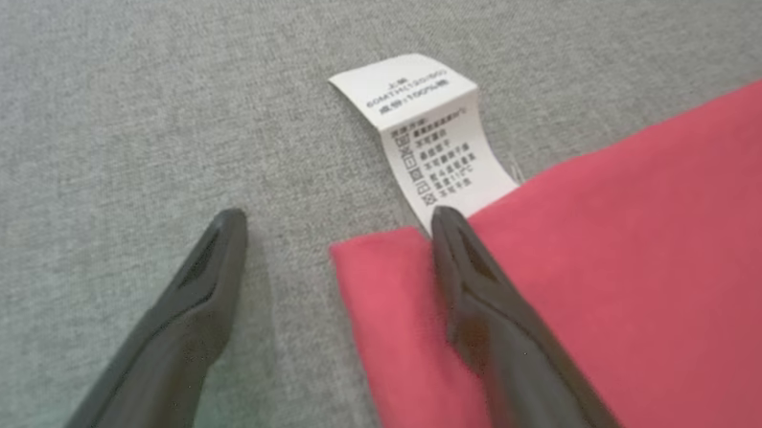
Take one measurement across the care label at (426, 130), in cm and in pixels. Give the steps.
True span ≈ 2.9 cm
Edges: (386, 156), (479, 97)
Span in pixels = √((479 - 386)² + (156 - 97)²) = 110 px
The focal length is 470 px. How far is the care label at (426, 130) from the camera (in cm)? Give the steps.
Distance from the camera = focal length × true span / span in pixels = 470 × 2.9 / 110 = 12.4 cm
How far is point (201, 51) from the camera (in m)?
0.142
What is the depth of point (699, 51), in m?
0.139
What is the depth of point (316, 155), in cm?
12.1
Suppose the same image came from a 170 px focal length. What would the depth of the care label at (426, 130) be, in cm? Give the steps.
Distance from the camera = focal length × true span / span in pixels = 170 × 2.9 / 110 = 4.5 cm
